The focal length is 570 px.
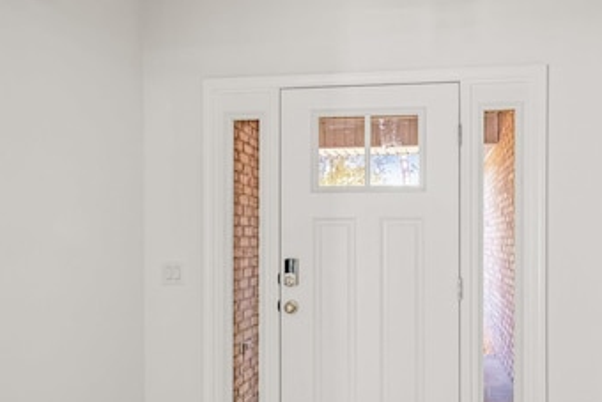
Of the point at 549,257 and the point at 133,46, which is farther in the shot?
the point at 133,46

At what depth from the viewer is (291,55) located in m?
2.97

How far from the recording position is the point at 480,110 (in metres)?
2.70

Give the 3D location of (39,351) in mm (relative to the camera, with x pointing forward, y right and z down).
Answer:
(2261, -984, 581)

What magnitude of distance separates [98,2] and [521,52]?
1.95m

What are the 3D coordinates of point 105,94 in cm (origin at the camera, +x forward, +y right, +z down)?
(278, -88, -47)

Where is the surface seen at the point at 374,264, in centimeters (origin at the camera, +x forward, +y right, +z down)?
(276, 37, 32)

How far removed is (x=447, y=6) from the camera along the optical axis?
9.15 feet

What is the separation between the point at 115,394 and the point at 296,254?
3.54 ft

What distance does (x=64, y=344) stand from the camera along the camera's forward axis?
7.88 feet

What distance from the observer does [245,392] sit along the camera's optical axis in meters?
2.92

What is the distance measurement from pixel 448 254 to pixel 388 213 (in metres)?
0.35

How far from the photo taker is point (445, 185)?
2.70 meters

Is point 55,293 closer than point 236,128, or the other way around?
point 55,293

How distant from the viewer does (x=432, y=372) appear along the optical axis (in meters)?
2.65

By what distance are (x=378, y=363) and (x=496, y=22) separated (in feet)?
5.73

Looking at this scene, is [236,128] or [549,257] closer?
[549,257]

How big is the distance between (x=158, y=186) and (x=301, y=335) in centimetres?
107

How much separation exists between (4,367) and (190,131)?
1.43 m

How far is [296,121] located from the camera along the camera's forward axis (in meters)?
2.92

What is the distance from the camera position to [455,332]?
2.63 metres
